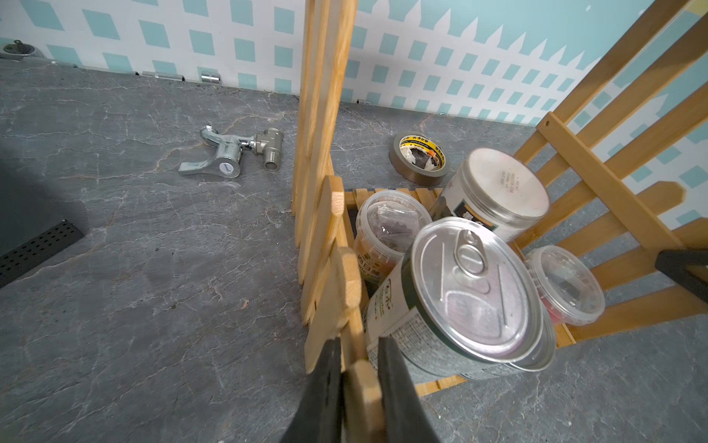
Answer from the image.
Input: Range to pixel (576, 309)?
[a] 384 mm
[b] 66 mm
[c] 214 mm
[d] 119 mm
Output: [c] 214 mm
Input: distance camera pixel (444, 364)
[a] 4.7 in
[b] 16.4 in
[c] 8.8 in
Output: [a] 4.7 in
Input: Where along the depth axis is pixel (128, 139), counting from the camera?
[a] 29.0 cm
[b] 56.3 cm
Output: [a] 29.0 cm
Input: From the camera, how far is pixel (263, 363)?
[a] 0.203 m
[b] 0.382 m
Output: [a] 0.203 m
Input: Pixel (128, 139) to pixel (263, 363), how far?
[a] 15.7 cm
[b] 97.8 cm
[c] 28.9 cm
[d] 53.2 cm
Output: [c] 28.9 cm
